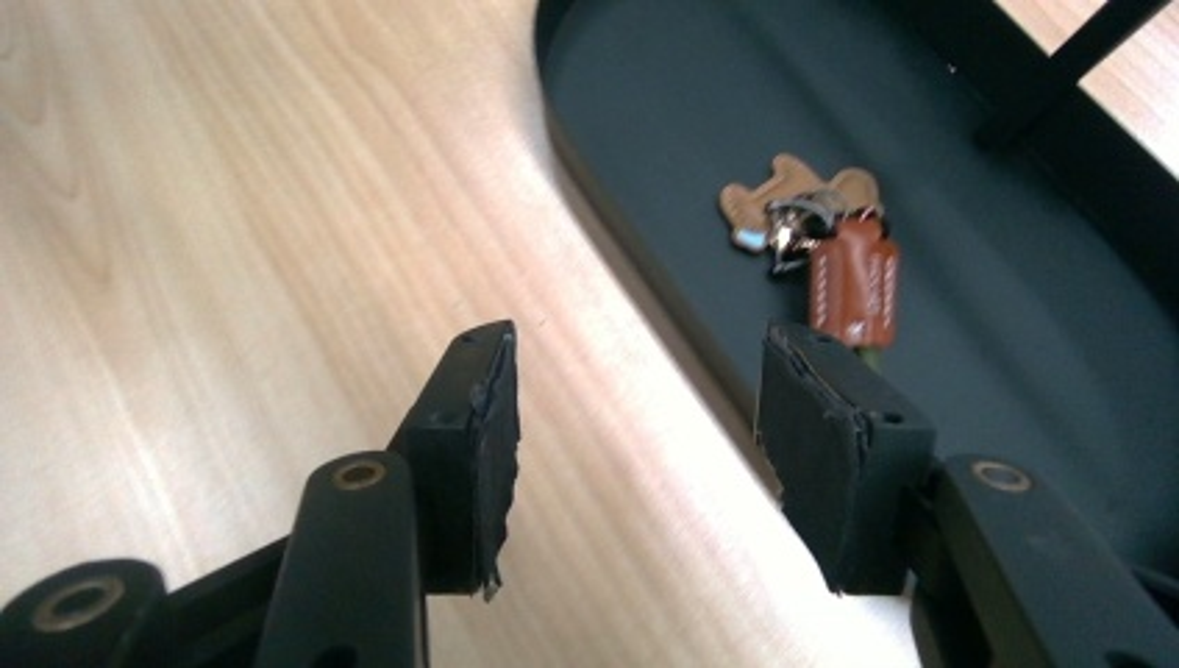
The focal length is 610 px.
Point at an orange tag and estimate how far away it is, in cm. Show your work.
Location: (857, 257)
Endpoints: (810, 281), (896, 281)
Apparent span = 896 - 810 = 86 px
Actual span: about 2.8 cm
Distance from the camera = focal length * actual span / apparent span = 610 * 2.8 / 86 = 19.9 cm
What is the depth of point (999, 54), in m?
0.215
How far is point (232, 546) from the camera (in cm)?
19.5
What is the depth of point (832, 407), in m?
0.078
